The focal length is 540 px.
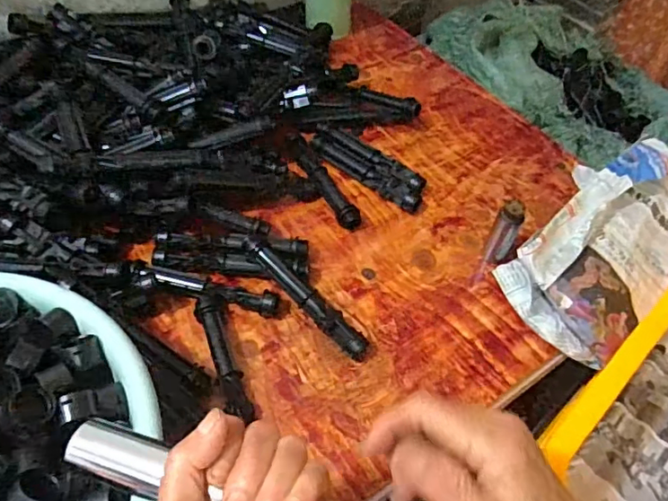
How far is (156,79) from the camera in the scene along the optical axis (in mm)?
629

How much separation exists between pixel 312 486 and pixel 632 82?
3.510 feet

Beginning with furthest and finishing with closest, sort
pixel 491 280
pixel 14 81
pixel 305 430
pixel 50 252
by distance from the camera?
pixel 14 81, pixel 491 280, pixel 50 252, pixel 305 430

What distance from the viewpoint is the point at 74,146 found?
53.5 cm

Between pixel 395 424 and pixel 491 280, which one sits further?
pixel 491 280

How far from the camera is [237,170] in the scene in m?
0.562

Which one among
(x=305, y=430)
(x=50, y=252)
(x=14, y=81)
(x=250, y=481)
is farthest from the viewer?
(x=14, y=81)

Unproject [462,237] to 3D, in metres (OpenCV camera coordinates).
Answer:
(0.135, -0.014, 0.568)

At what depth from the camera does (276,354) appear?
474mm

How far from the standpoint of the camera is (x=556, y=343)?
0.488m

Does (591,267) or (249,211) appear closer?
(591,267)

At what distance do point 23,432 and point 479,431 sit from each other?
0.261 meters

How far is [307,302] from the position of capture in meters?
0.481

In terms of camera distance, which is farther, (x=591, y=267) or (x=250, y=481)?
(x=591, y=267)

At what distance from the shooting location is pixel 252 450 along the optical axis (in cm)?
25.5

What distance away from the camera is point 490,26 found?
33.08 inches

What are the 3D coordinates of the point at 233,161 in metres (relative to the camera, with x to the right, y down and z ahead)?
(-0.103, -0.093, 0.564)

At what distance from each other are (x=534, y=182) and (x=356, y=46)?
340mm

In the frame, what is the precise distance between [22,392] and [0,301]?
8.3cm

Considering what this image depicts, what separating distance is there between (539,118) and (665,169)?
25.6 cm

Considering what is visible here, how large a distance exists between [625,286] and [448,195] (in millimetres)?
204

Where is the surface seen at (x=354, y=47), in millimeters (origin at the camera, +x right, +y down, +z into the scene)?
(30, -297, 788)

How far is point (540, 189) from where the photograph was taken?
614 mm
